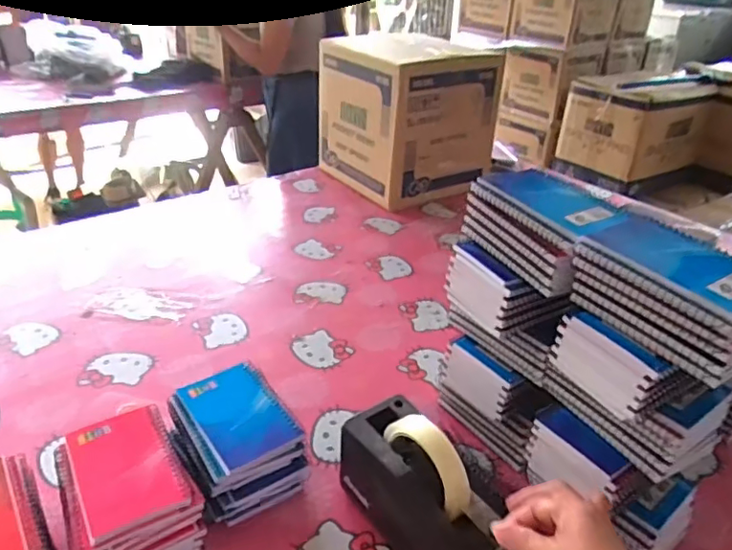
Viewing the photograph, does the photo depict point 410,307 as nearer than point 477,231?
No

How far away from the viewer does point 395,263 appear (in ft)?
3.33

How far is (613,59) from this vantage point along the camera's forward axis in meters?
2.40

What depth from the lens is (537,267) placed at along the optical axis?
0.52 meters

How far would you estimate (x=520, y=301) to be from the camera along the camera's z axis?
1.769 feet

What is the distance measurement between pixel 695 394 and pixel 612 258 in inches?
5.55

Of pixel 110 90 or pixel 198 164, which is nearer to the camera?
pixel 110 90

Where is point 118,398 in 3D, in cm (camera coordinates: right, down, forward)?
(-30.4, 15.1, 70.8)

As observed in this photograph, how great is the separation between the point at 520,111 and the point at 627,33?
52.4cm

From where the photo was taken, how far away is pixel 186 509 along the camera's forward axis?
503mm

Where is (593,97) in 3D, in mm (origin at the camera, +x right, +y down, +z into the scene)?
(835, -651, 2120)

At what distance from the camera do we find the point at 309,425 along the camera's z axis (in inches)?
26.59

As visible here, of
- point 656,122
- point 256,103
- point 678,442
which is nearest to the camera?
point 678,442

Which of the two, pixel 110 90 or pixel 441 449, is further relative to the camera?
pixel 110 90

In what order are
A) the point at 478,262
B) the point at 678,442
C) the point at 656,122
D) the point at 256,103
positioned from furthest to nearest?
1. the point at 256,103
2. the point at 656,122
3. the point at 478,262
4. the point at 678,442

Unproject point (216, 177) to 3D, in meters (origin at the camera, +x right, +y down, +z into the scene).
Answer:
(-0.589, -0.383, 2.278)

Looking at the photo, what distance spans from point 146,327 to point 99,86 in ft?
4.84

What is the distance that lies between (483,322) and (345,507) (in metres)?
0.23

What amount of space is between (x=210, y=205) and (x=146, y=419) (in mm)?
721

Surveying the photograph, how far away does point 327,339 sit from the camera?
81.9cm

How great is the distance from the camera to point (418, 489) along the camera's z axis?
505mm

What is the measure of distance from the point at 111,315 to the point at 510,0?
2140 mm

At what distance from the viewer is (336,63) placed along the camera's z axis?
48.25 inches
